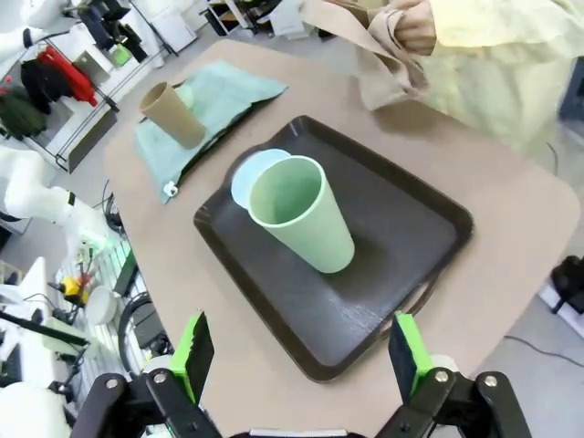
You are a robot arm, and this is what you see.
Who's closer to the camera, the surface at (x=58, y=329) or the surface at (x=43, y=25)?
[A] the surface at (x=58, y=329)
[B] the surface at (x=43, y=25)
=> [B] the surface at (x=43, y=25)
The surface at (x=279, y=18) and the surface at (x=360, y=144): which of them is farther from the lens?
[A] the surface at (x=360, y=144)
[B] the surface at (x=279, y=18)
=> [B] the surface at (x=279, y=18)
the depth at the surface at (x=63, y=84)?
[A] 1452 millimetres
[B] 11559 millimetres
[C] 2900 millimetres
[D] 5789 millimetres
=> [C] 2900 millimetres
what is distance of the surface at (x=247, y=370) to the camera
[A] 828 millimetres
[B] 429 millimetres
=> [B] 429 millimetres
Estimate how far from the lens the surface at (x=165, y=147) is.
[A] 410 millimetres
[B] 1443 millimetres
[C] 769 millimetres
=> [C] 769 millimetres
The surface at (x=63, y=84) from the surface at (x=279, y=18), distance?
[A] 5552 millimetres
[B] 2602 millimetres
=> [B] 2602 millimetres
